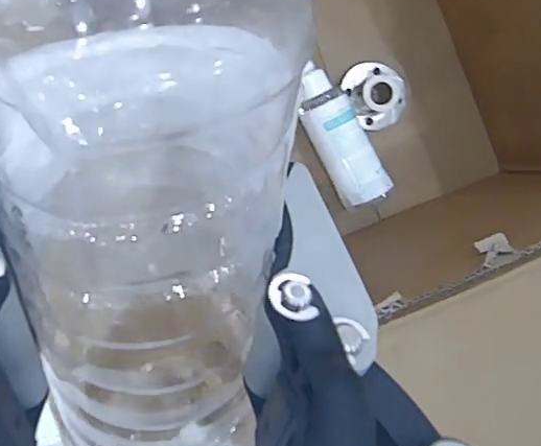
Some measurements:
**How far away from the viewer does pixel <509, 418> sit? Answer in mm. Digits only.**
278

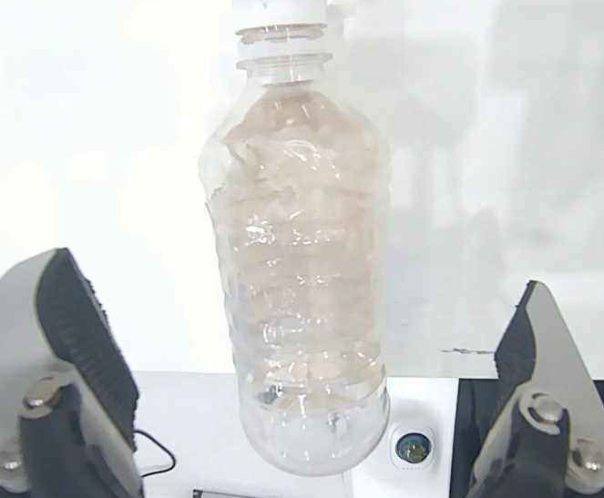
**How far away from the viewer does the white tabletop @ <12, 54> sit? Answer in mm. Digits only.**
178

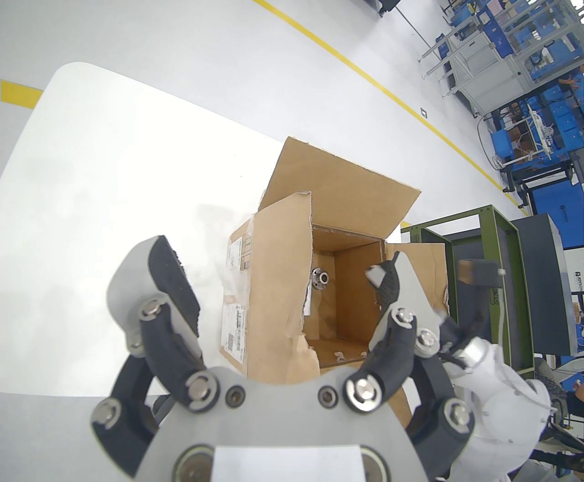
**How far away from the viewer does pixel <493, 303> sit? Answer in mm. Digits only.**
764

